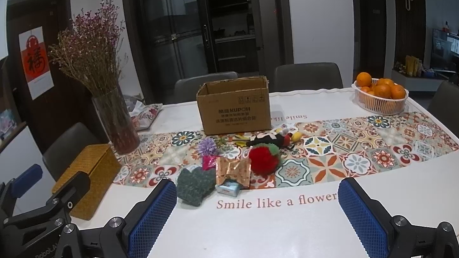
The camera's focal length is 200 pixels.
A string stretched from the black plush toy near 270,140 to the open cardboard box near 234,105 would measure 16.7 cm.
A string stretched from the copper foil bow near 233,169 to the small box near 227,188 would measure 4.8 cm.
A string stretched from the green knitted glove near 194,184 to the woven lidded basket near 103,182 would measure 33.2 cm.
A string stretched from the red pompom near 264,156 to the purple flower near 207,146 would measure 17.3 cm.
